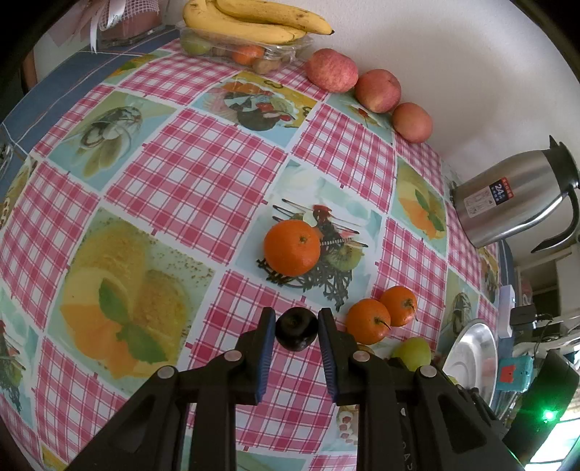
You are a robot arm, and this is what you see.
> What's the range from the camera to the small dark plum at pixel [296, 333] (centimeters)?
11.8
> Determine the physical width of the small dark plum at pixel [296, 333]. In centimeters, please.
2.6
